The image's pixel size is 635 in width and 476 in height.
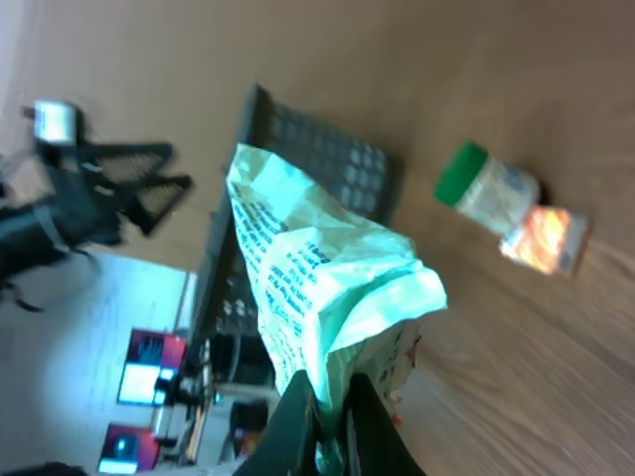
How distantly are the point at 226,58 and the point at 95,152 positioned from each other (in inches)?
24.41

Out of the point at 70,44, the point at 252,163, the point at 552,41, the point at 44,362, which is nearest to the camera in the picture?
the point at 252,163

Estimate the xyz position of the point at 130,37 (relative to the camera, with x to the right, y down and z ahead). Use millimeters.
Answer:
(-365, -392, 850)

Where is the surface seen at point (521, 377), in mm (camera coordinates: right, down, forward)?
(185, 126, 378)

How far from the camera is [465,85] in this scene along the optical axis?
586 millimetres

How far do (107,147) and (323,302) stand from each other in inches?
13.67

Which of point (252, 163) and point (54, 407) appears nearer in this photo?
point (252, 163)

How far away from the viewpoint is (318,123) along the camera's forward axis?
67.5cm

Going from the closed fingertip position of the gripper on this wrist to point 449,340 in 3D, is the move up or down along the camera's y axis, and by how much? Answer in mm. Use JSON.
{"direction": "down", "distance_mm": 84}

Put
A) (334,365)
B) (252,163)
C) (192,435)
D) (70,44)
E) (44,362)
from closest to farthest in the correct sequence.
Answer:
(334,365) → (252,163) → (70,44) → (192,435) → (44,362)

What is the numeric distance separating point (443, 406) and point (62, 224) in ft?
1.370

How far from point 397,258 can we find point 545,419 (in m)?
0.345

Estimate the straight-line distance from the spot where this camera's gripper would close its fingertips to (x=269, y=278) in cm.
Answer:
3.0

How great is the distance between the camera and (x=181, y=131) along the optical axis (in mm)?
922

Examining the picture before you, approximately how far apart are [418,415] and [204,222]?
65.3 cm

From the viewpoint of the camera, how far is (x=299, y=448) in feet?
0.198

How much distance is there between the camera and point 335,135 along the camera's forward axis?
26.76 inches

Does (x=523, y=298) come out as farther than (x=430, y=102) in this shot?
No

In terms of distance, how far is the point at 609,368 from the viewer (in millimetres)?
304

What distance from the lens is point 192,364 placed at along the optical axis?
220.3 cm

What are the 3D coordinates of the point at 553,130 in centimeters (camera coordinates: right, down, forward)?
(23.4, -10.7, 41.1)

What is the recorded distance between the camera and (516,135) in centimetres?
46.0

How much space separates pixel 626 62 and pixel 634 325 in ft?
0.731

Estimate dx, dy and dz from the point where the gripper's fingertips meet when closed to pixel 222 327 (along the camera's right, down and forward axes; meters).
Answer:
(-0.159, 0.113, 0.621)

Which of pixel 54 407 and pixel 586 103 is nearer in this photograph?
pixel 586 103

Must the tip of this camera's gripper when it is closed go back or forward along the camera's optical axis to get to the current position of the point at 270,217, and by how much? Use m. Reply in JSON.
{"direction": "forward", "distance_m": 0.020}

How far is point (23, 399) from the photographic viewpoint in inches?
122.50
